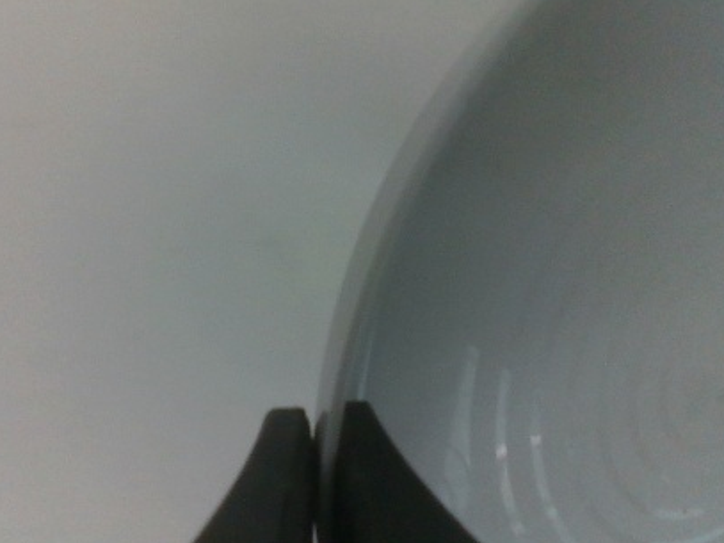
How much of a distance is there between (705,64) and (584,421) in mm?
61

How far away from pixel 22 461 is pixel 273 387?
83mm

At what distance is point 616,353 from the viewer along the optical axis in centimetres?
13.9

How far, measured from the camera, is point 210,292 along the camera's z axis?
0.264m

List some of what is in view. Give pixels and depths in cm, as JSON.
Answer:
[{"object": "grey bowl", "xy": [623, 298], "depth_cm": 13.6}]

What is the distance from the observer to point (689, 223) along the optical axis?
136mm

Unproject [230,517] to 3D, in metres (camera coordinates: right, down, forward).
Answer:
(-0.014, 0.026, 0.085)

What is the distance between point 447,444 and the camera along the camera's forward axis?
0.133m

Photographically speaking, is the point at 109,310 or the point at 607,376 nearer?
the point at 607,376

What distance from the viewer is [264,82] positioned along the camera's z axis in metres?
0.269

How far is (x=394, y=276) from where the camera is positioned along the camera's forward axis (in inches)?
4.81

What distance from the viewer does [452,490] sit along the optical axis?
0.443 ft

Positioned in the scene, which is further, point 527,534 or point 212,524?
point 527,534

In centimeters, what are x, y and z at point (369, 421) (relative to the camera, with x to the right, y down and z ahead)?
(0.1, 2.0, 10.9)

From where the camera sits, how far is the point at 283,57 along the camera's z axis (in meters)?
0.271

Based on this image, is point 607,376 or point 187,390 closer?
point 607,376

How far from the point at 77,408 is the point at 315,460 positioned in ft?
0.551
